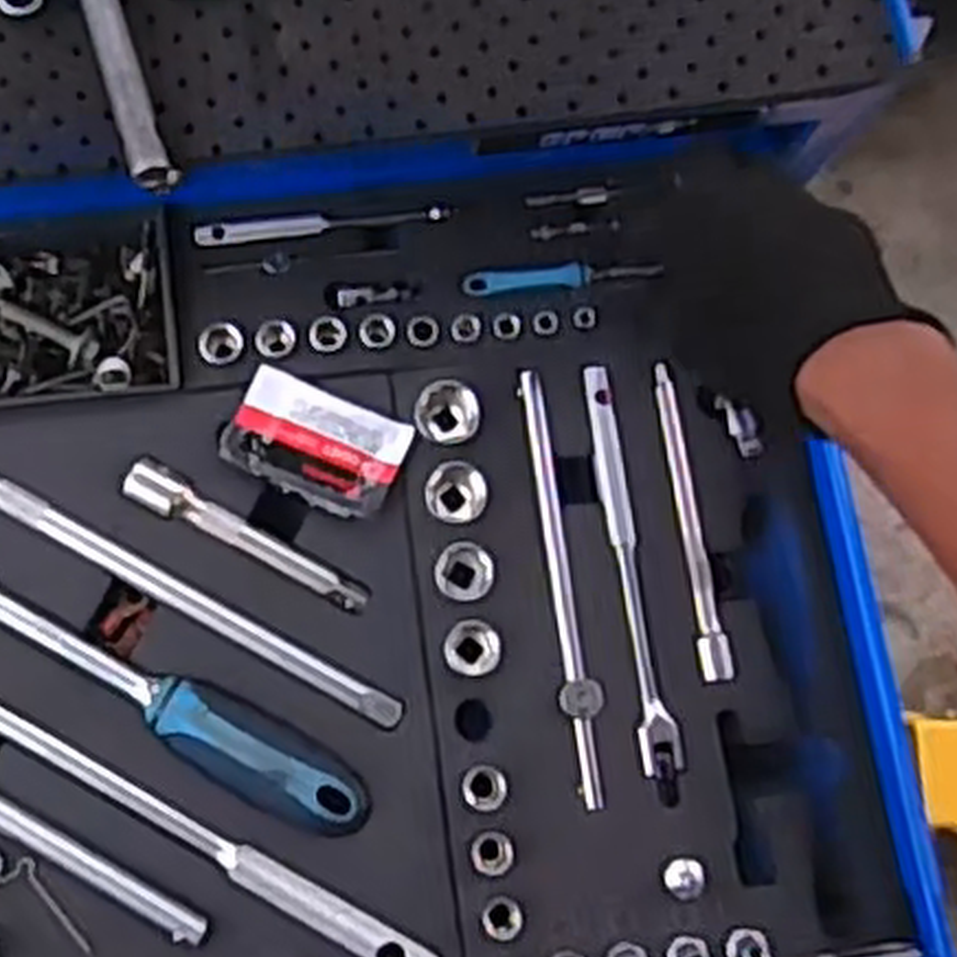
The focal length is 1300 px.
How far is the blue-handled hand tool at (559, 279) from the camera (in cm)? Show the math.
Edges: (461, 287), (654, 270)
Actual size across the line of sight ≈ 9.4 cm
Size in pixels = √((654 - 461)² + (287 - 270)²) = 194 px
Distance = focal length × actual size / size in pixels = 1300 × 9.4 / 194 = 63.0 cm
